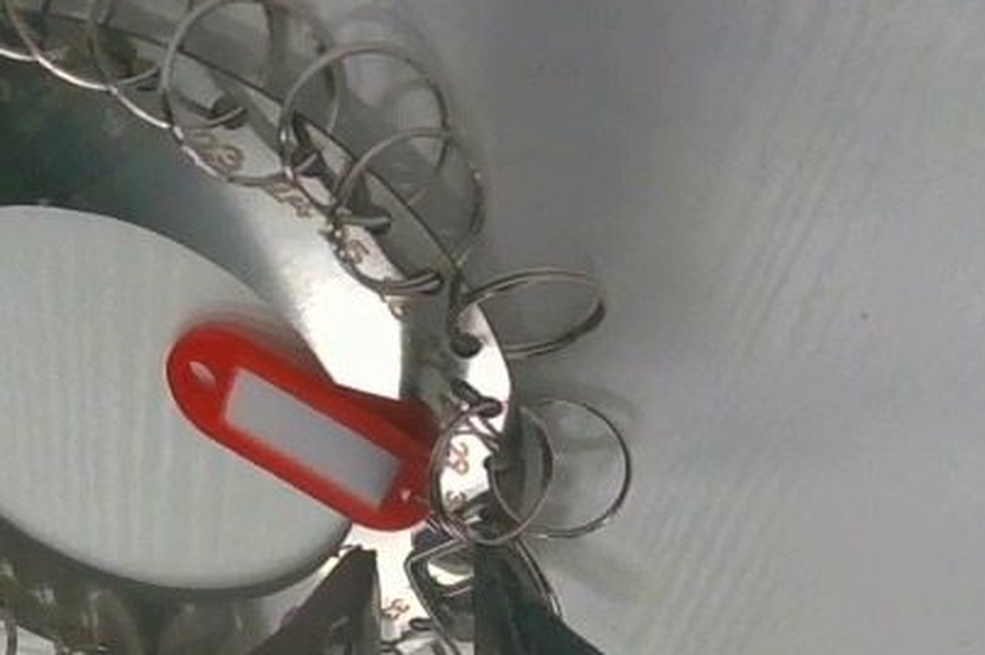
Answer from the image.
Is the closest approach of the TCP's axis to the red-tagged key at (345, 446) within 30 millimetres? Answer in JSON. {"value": true}
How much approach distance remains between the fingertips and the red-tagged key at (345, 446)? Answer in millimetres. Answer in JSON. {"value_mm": 17}
